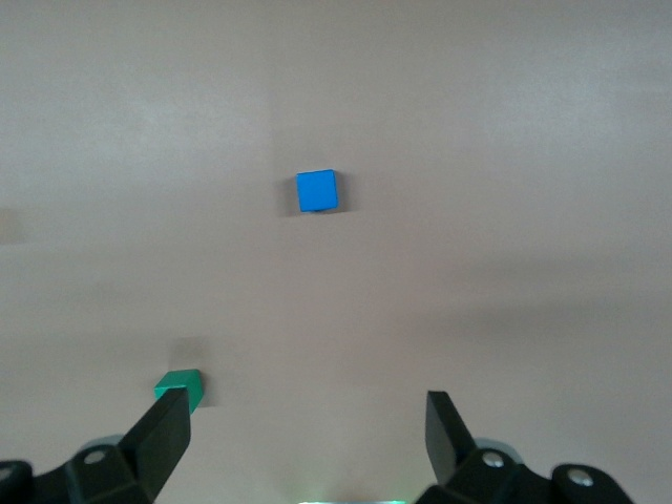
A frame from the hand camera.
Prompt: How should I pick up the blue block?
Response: Grip it by two opposite sides.

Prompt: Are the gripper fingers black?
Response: Yes, both are black.

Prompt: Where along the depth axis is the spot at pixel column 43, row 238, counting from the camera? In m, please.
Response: Looking through the camera, the spot at pixel column 43, row 238 is about 0.593 m away.

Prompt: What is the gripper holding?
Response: The gripper looks open and doesn't appear to be holding anything, though its left finger partly hides a teal block.

